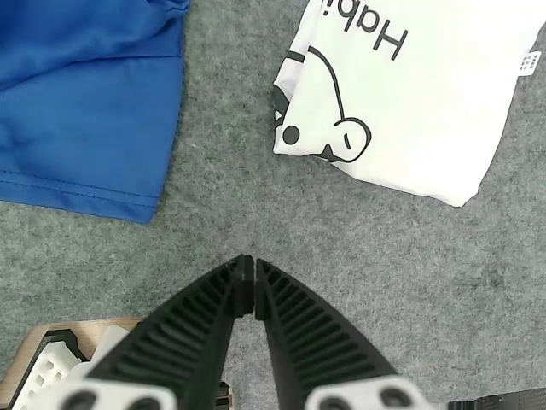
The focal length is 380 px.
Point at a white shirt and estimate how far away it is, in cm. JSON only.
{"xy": [409, 111], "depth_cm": 23.3}
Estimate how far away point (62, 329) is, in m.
0.249
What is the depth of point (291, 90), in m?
0.232
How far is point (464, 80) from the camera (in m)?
0.236
